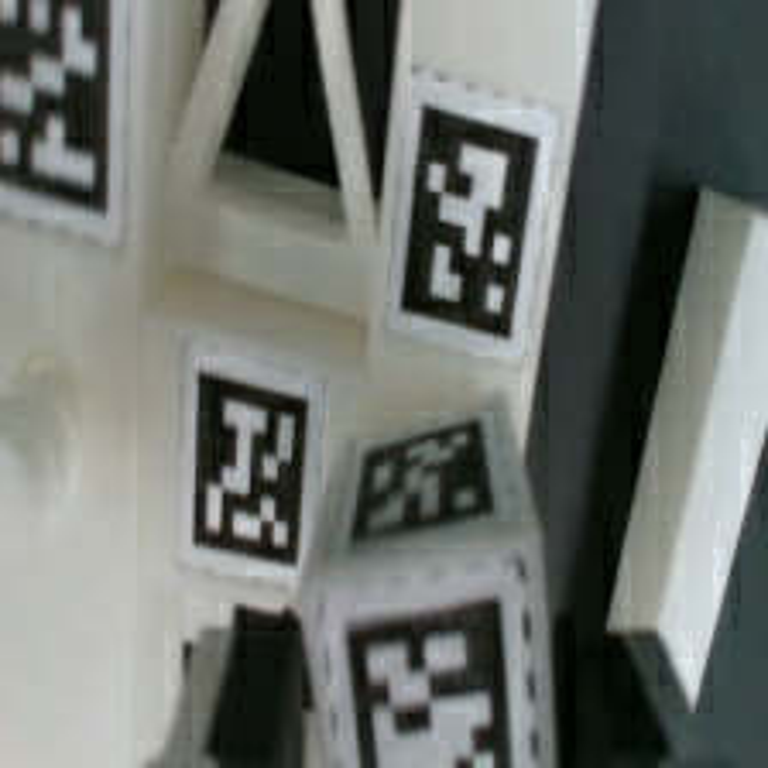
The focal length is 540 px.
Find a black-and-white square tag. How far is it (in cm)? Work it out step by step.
Position in the image: (474, 169)
Edges: (400, 207), (539, 226)
Span in pixels = √((539 - 400)² + (226 - 207)²) = 140 px
Actual span ≈ 2.4 cm
Distance = focal length × actual span / span in pixels = 540 × 2.4 / 140 = 9.3 cm
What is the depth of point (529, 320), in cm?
9.6
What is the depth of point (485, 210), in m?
0.092
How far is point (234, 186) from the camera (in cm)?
10.8
